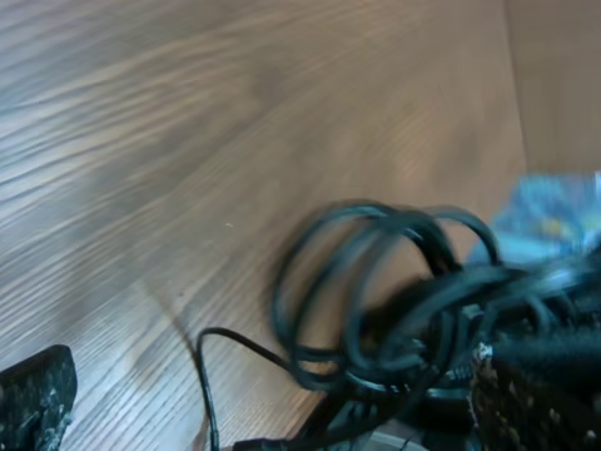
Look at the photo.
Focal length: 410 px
what is distance between the spot at pixel [545, 375] and the spot at pixel [149, 273]
I need it in cm.
24.2
Find the depth of the spot at pixel [322, 142]. I need it in cm.
40.1
Do you think the spot at pixel [303, 157] or the spot at pixel [5, 28] is closer to the camera?
spot at pixel [5, 28]
Camera distance of the spot at pixel [364, 172], in cm?
45.2
What's the distance to the spot at pixel [149, 273] from the camera position, in cm?
28.9
Distance of the spot at pixel [468, 41] from the lens, in cm?
59.1
